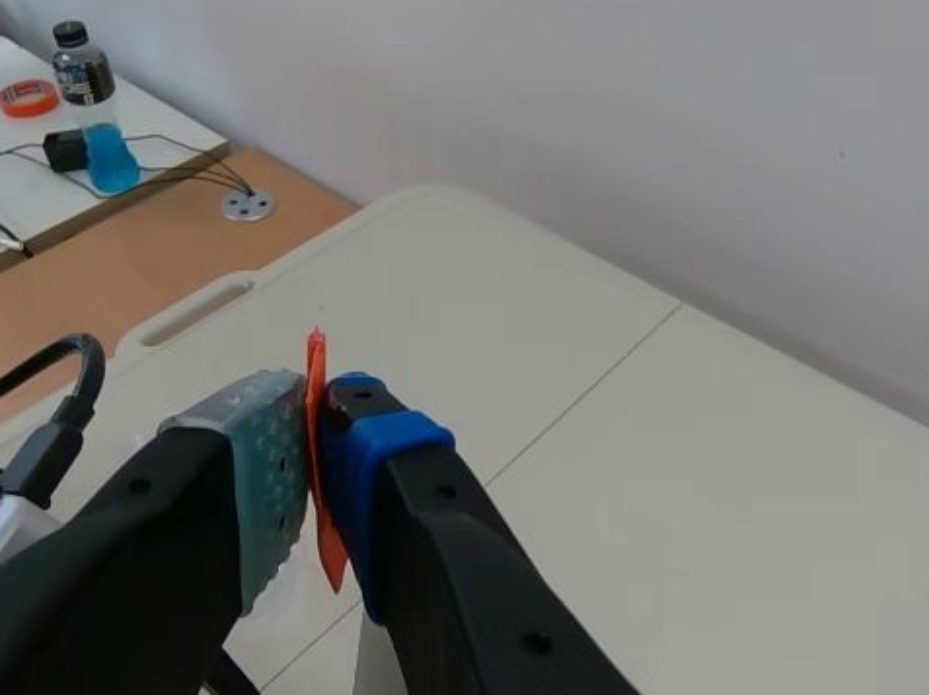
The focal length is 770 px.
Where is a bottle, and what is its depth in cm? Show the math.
Location: (80, 65)
Opposite edges: (66, 21), (122, 191)
Apparent span = sqrt((122 - 66)^2 + (191 - 21)^2) = 179 px
Physical span: about 22.6 cm
Depth = focal length * physical span / apparent span = 770 * 22.6 / 179 = 97.2 cm
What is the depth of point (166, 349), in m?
0.57
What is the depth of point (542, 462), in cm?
49.5
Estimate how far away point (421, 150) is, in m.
0.89
